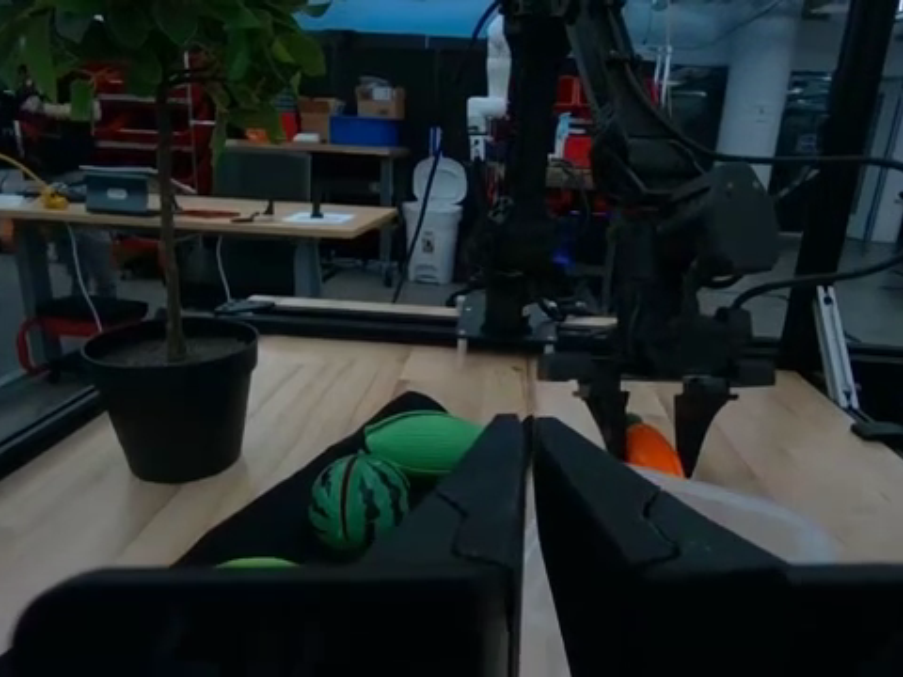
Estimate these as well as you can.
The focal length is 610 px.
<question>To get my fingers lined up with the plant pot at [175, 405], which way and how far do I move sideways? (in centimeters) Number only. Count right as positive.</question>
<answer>-22.5</answer>
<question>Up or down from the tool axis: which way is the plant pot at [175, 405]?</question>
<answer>down</answer>
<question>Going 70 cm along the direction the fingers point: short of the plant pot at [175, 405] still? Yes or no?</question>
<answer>no</answer>
